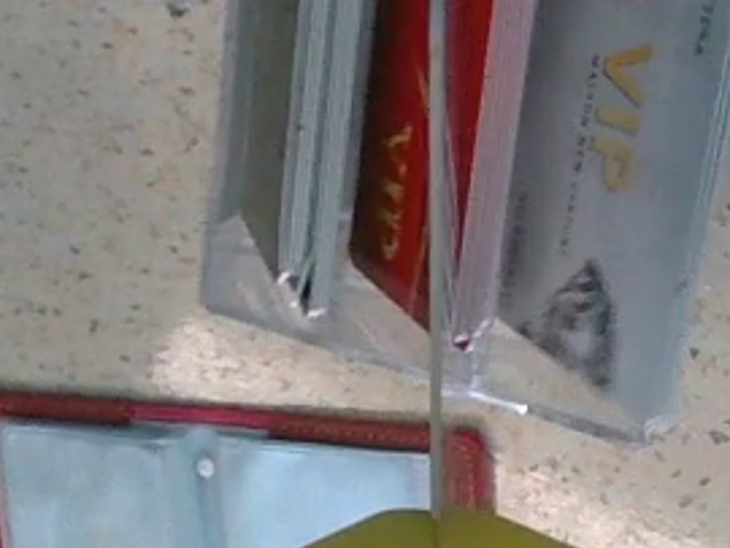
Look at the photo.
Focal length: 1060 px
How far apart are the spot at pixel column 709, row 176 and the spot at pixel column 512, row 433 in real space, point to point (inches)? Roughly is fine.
4 in
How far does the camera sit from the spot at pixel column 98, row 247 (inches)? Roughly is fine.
12 in
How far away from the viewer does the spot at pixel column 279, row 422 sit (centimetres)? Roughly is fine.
29 cm
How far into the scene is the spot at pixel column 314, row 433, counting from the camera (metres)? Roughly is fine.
0.28 m
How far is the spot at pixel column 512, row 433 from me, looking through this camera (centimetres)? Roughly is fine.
27 cm
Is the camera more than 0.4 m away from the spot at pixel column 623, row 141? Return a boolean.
false
